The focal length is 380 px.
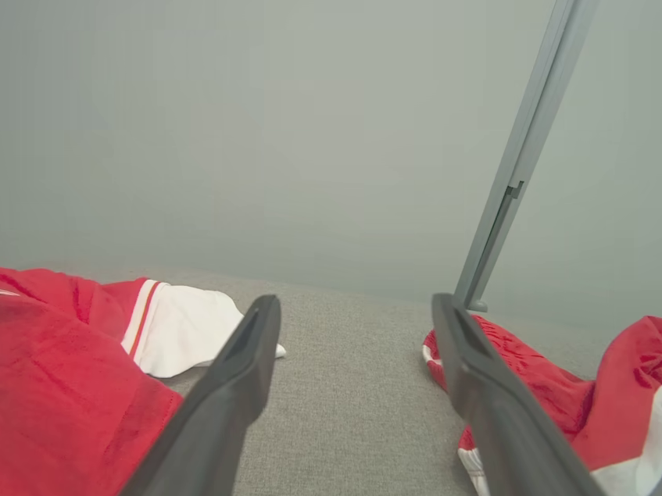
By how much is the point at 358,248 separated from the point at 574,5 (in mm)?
534

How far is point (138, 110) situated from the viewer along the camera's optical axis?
0.637m

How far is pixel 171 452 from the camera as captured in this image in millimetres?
63

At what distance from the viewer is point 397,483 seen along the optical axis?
22.8 cm

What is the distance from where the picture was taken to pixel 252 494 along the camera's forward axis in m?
0.212

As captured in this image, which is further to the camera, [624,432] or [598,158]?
[598,158]

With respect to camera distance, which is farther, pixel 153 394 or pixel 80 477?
pixel 153 394

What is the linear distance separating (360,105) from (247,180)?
0.231m

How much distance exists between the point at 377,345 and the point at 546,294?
0.595 metres

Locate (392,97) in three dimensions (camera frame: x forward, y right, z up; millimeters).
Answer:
(628, 101, 246)

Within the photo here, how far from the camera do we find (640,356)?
28.1 centimetres

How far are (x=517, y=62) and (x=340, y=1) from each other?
298 mm

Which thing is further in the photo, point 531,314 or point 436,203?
point 531,314

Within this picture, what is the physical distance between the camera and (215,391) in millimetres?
75

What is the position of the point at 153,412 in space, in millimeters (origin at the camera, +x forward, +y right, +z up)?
(231, -103, -96)

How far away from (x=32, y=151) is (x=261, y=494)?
2.308 feet

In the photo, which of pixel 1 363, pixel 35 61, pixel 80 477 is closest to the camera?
pixel 80 477

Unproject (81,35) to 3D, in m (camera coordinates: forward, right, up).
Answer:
(0.594, -0.371, 0.317)

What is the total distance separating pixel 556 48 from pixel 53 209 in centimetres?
89.4

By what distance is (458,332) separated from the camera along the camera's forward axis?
8.5cm

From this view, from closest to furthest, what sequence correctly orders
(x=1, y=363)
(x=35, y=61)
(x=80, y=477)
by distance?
(x=80, y=477) → (x=1, y=363) → (x=35, y=61)

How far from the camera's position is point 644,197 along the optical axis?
0.690 meters

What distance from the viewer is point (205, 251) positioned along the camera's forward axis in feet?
2.411
